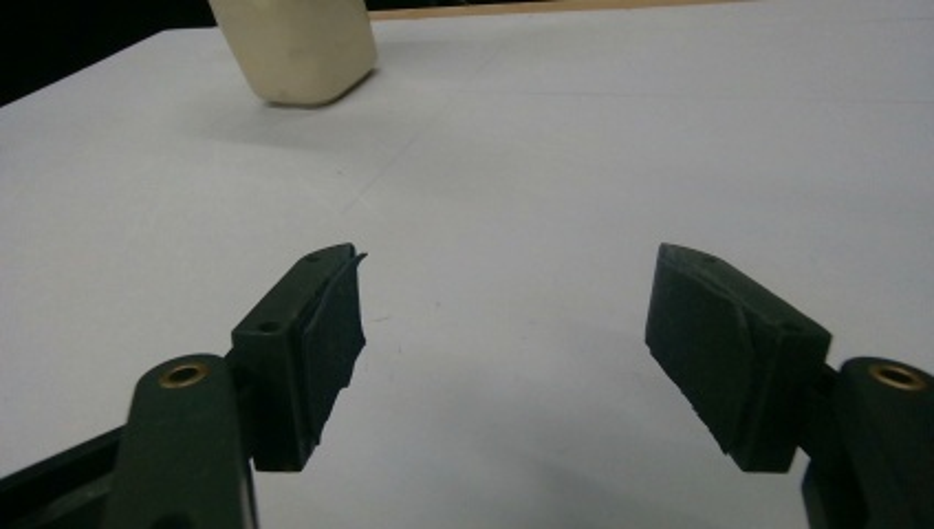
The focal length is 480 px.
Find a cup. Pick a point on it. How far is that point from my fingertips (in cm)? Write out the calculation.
Where the fingertips would meet: pixel (503, 292), depth ≈ 11.2 cm
Cup: pixel (298, 45), depth ≈ 30.5 cm
Ahead = object depth - fingertip depth = 30.5 - 11.2 = 19.3 cm
Right of the fingertips ≈ -11.6 cm
Down from the fingertips ≈ -14.7 cm
Straight-line distance = √(ahead² + right² + down²) = √(19.3² + (-11.6)² + (-14.7)²) = 26.9 cm
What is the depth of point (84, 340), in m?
0.203
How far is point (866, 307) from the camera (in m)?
0.148
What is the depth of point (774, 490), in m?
0.117
